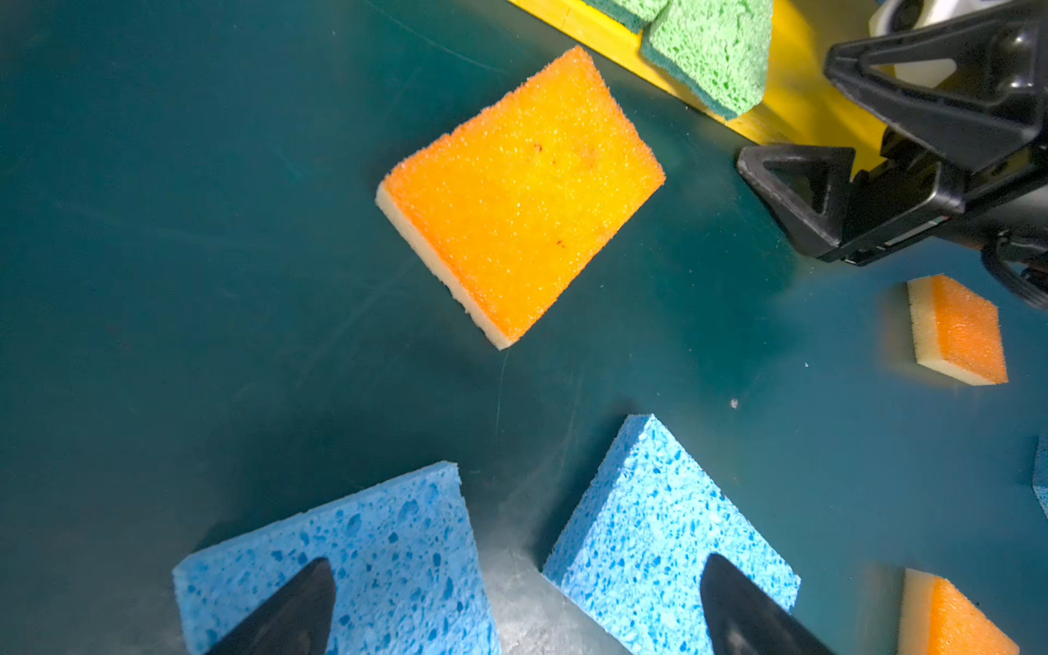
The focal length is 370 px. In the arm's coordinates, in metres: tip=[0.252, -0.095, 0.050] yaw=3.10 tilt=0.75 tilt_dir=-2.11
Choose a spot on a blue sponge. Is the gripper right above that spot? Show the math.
Blue sponge: at (653, 517)
Going straight down, the gripper lands at: (474, 535)
Gap right in the picture ≈ 0.077 m
Gap up in the picture ≈ -0.001 m
Picture right, in the arm's axes = (cos(yaw), sin(yaw)) = (cos(3.10), sin(3.10)) = (-0.999, 0.042)
Picture up, in the arm's axes = (-sin(yaw), cos(yaw)) = (-0.042, -0.999)
Move = gap right × picture right + gap up × picture up = 0.077 × (-0.999, 0.042) + (-0.001) × (-0.042, -0.999) = (-0.077, 0.004) m
New position = tip + move = (0.252, -0.095) + (-0.077, 0.004) = (0.175, -0.091) m
Length of the move = √((-0.077)² + 0.004²) = 0.077 m
Lined up (within 0.02 m)? 0.077 ≥ 0.02, so no
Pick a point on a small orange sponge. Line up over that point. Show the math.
Small orange sponge: at (511, 201)
Going straight down, the gripper lands at: (474, 535)
Gap right in the picture ≈ 0.008 m
Gap up in the picture ≈ 0.110 m
Picture right, in the arm's axes = (cos(yaw), sin(yaw)) = (cos(3.10), sin(3.10)) = (-0.999, 0.042)
Picture up, in the arm's axes = (-sin(yaw), cos(yaw)) = (-0.042, -0.999)
Move = gap right × picture right + gap up × picture up = 0.008 × (-0.999, 0.042) + 0.110 × (-0.042, -0.999) = (-0.013, -0.110) m
New position = tip + move = (0.252, -0.095) + (-0.013, -0.110) = (0.239, -0.205) m
Length of the move = √((-0.013)² + (-0.110)²) = 0.111 m
Already lined up (within 0.02 m)? 0.111 ≥ 0.02, so no
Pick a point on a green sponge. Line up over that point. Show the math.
Green sponge: at (707, 39)
Going straight down, the gripper lands at: (474, 535)
Gap right in the picture ≈ 0.106 m
Gap up in the picture ≈ 0.208 m
Picture right, in the arm's axes = (cos(yaw), sin(yaw)) = (cos(3.10), sin(3.10)) = (-0.999, 0.042)
Picture up, in the arm's axes = (-sin(yaw), cos(yaw)) = (-0.042, -0.999)
Move = gap right × picture right + gap up × picture up = 0.106 × (-0.999, 0.042) + 0.208 × (-0.042, -0.999) = (-0.115, -0.203) m
New position = tip + move = (0.252, -0.095) + (-0.115, -0.203) = (0.137, -0.298) m
Length of the move = √((-0.115)² + (-0.203)²) = 0.233 m
Already lined up (within 0.02 m)? 0.233 ≥ 0.02, so no
